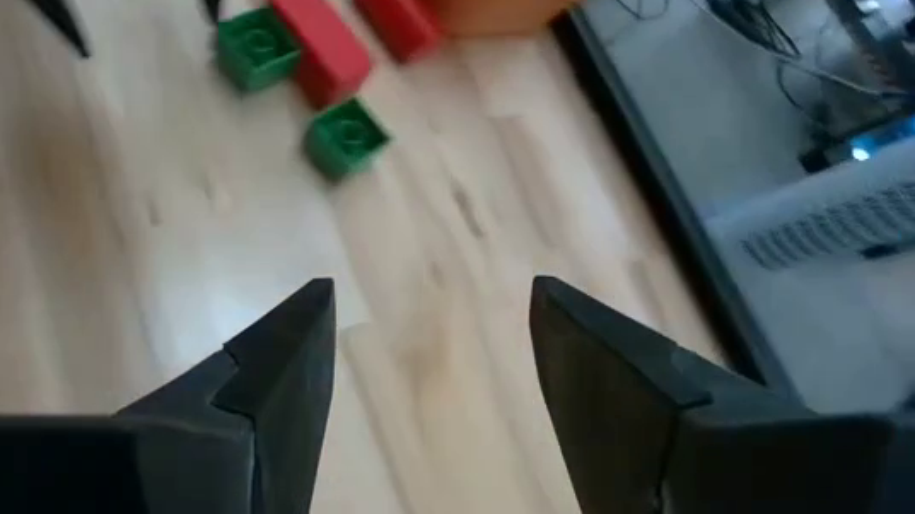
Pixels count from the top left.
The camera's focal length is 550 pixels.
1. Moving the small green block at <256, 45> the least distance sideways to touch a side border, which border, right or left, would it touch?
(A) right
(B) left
B
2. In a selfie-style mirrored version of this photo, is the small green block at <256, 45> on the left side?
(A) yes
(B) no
B
